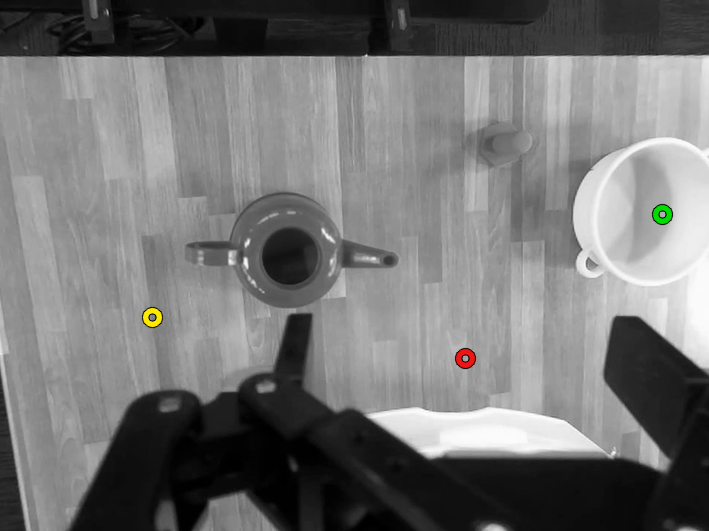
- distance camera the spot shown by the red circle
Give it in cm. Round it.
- Close to 63 centimetres.
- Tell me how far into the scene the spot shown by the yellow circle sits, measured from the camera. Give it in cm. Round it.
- Looks like 56 centimetres.
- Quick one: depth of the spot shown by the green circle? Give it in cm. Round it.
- The depth is 62 centimetres.
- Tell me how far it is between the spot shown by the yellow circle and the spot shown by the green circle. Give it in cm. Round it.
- Straight line: 57 centimetres.
